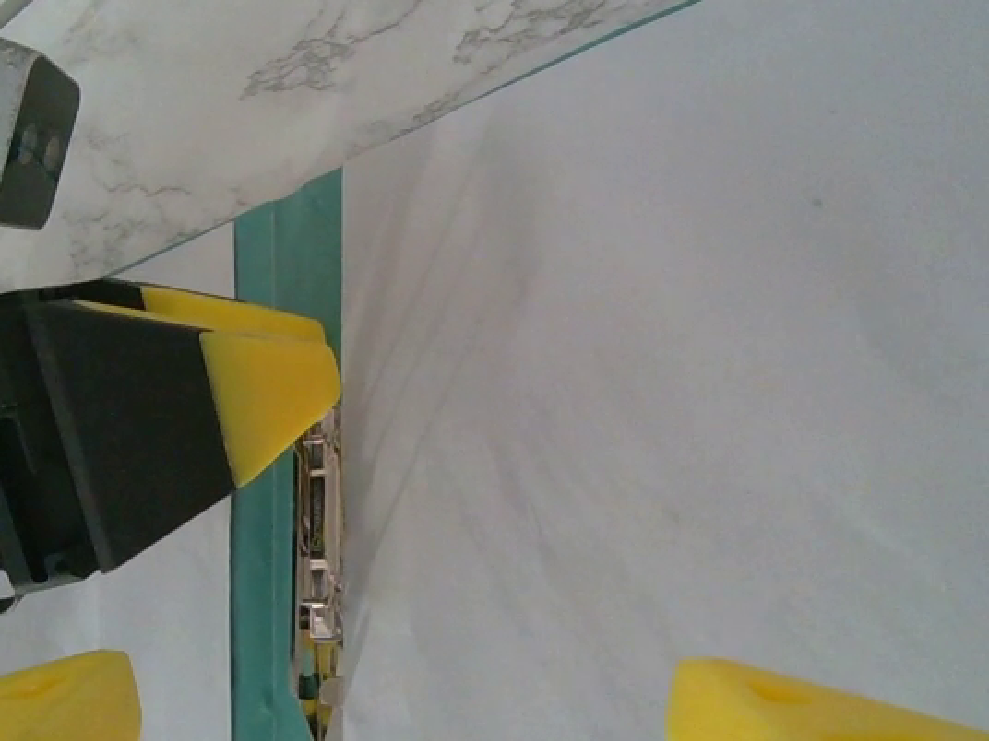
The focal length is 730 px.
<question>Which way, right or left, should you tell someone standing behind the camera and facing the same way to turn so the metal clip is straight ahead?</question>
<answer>left</answer>
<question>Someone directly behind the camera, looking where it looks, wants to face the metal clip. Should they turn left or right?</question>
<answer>left</answer>
